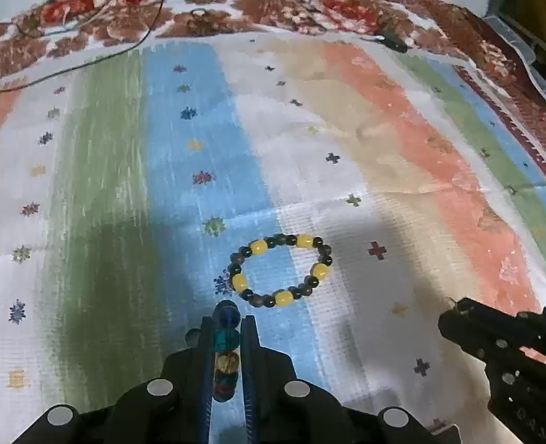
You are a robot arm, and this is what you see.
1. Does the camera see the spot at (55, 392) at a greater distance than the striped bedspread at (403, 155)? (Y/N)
N
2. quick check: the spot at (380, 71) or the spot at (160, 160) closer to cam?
spot at (160, 160)
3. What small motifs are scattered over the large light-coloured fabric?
Small snowflake- or star-like shapes
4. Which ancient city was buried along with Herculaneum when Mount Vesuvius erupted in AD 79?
The city of Pompeii was buried in that eruption.
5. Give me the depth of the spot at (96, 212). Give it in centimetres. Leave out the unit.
27.5
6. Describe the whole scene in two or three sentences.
A beaded bracelet lies on a fabric with wide pastel stripes and small scattered motifs. Dark mechanical gripper parts with visible screws reach in from the bottom and right edges. A reddish-brown and white patterned fabric runs along the top, with a thin dark cable crossing the upper left.
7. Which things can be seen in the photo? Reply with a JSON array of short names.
["beaded bracelet", "striped fabric", "reddish-brown patterned fabric", "dark gripper parts", "thin dark cable"]
